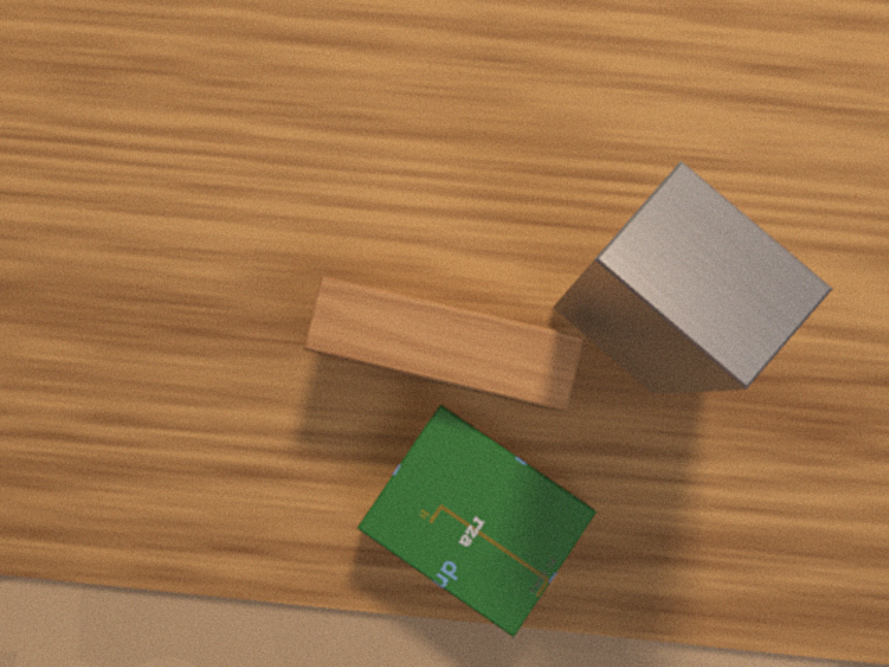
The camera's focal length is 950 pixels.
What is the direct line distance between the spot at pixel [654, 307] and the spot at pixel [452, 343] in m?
0.099 metres
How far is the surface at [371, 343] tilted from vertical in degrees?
90°
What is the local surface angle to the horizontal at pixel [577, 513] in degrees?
0°
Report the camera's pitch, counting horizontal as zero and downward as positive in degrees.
86°
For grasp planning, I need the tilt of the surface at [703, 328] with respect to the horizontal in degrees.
0°
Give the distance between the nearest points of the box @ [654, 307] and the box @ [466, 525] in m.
0.048 metres
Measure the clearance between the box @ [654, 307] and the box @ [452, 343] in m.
0.005 metres
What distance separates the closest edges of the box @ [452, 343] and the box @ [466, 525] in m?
0.008 metres
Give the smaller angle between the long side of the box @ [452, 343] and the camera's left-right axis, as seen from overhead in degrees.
13°
